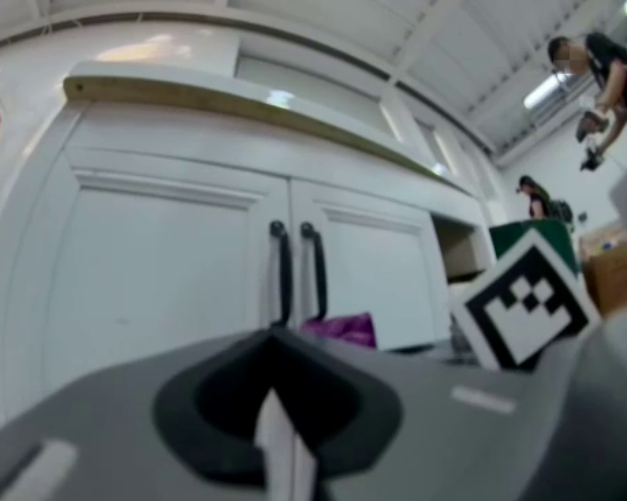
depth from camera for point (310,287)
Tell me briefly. The depth of point (310,287) is 22.2 cm.
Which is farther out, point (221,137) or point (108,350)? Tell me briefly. Of point (221,137) and point (108,350), the more remote from the camera is point (221,137).
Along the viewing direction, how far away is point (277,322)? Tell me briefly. The distance between the lens and point (277,322) is 18.5 cm.
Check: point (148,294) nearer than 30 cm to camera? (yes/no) yes
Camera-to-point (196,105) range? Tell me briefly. Point (196,105) appears at a camera distance of 20.5 cm.
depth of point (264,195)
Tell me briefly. Point (264,195) appears at a camera distance of 22.7 cm.
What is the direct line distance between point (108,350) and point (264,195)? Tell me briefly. Point (264,195) lies at a distance from point (108,350) of about 22.2 cm.
